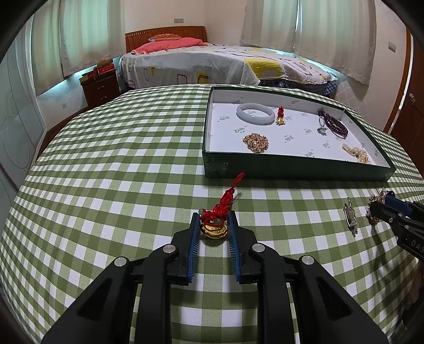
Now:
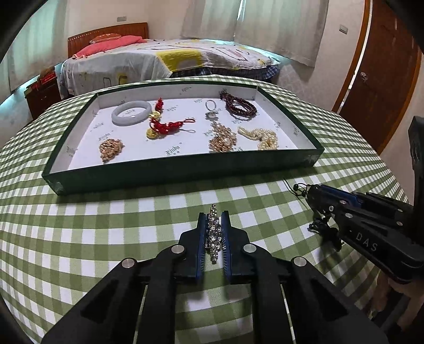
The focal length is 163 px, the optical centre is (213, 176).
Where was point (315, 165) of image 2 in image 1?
[388, 181]
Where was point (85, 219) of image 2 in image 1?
[254, 203]
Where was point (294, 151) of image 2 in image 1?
[383, 168]
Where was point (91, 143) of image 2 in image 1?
[227, 133]
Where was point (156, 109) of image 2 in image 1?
[279, 115]
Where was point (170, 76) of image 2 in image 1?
[259, 84]
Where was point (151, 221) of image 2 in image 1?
[314, 207]
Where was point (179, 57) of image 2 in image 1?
[263, 66]
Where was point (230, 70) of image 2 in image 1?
[300, 83]
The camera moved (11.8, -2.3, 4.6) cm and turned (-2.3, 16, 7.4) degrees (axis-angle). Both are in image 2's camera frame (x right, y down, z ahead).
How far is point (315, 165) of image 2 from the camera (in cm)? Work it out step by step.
In image 1: (388, 181)
Lens distortion: too large to triangulate
Depth ~ 20.8 cm
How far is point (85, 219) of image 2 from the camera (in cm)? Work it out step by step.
In image 1: (254, 203)
Lens distortion: too large to triangulate
Depth ~ 11.2 cm
